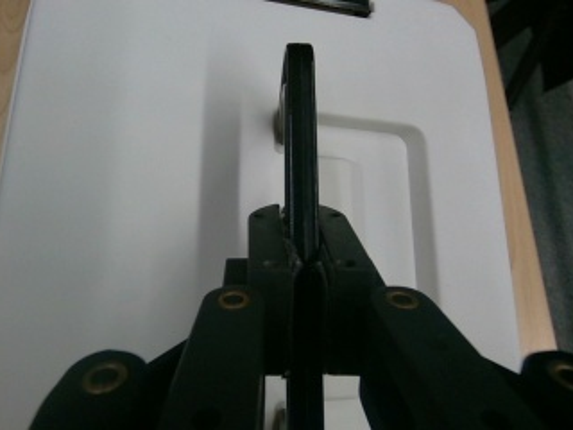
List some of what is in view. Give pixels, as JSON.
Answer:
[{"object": "black handle", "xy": [298, 117]}]

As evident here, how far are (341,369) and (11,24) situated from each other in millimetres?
361

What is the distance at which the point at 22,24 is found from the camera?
0.29 meters

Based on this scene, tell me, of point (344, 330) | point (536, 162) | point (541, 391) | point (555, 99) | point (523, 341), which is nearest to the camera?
point (541, 391)

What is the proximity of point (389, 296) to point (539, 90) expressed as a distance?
178.5cm

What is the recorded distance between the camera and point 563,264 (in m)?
1.32

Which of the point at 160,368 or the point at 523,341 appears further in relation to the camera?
the point at 523,341

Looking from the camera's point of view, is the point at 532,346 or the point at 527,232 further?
the point at 527,232

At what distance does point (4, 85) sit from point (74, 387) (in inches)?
12.44

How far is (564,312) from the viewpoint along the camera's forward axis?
1260 millimetres

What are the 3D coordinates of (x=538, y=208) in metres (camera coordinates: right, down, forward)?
(0.838, -0.021, 1.352)

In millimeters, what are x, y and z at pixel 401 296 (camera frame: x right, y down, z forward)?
(22, 16, 76)

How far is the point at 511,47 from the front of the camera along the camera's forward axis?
1.53 meters

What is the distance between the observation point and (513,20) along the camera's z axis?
135.3cm

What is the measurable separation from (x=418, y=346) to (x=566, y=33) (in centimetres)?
152.6

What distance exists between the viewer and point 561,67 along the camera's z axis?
1.26m

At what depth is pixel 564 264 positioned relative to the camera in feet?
4.33

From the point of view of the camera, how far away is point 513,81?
1.34 meters
